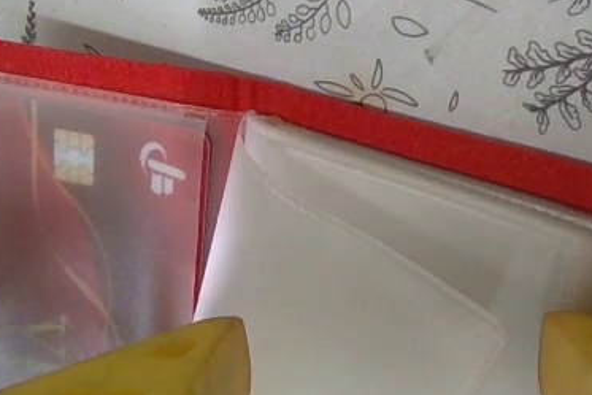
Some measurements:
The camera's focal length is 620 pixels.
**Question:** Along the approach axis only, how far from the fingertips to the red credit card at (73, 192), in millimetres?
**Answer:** 36 mm

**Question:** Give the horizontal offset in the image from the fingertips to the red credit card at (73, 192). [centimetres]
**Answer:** 6.4 cm left

